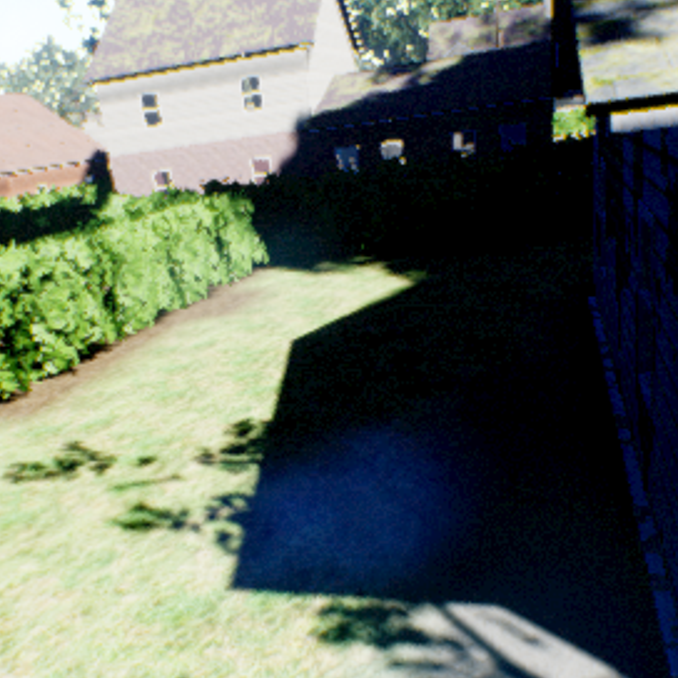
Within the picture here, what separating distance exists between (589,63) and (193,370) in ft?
35.7

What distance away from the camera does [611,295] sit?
410 inches

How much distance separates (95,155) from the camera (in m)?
47.9

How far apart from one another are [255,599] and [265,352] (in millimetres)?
7709

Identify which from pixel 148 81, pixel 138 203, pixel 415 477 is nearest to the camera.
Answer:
pixel 415 477

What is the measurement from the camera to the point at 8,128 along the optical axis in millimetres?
43853

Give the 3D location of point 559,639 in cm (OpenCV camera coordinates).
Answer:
(153, 212, 564)

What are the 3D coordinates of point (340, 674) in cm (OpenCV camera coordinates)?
(-1, 235, 546)

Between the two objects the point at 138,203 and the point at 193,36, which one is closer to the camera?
the point at 138,203

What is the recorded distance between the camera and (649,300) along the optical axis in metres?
6.76

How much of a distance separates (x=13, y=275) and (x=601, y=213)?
9288 mm

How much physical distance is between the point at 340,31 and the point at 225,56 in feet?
27.9

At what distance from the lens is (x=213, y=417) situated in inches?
430

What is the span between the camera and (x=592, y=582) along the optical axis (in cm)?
629

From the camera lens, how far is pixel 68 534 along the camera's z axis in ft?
25.9

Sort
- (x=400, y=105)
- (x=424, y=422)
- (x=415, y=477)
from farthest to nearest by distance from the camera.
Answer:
1. (x=400, y=105)
2. (x=424, y=422)
3. (x=415, y=477)

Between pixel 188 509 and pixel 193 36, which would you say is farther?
pixel 193 36

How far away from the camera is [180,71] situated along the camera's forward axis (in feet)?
119

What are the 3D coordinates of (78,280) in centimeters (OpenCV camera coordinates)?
(-476, -104, 1419)

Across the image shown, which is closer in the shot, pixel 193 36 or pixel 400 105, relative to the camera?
pixel 400 105

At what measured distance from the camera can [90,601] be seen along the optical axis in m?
6.64

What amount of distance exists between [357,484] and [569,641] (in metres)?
3.17

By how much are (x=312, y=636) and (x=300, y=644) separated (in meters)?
0.12
